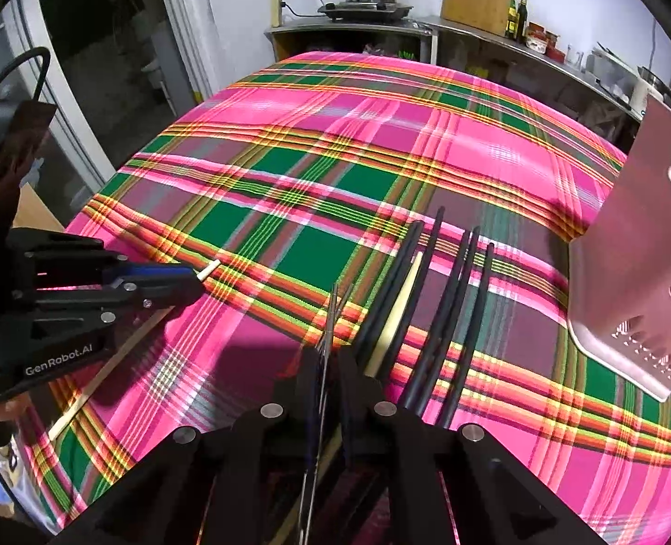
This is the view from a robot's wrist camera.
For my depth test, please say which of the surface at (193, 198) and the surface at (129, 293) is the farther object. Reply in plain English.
Of the pair the surface at (193, 198) and the surface at (129, 293), the one farther out is the surface at (193, 198).

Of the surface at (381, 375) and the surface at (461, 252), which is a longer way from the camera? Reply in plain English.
Ranking the surface at (381, 375) and the surface at (461, 252) by depth, the farther comes out as the surface at (461, 252).

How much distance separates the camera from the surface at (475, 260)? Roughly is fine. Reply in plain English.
The surface at (475, 260) appears at a camera distance of 16 cm.

